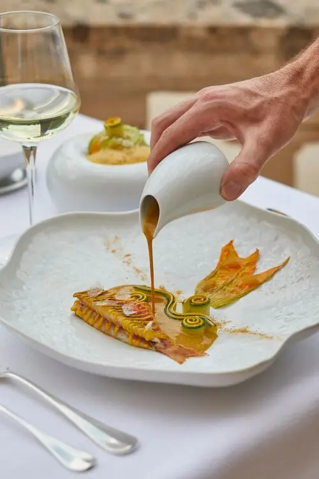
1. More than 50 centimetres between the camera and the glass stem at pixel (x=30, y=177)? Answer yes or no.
Yes
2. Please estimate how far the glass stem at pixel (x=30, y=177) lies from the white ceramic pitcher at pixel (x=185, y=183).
23.9 centimetres
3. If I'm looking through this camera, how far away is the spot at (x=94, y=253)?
100.9 centimetres
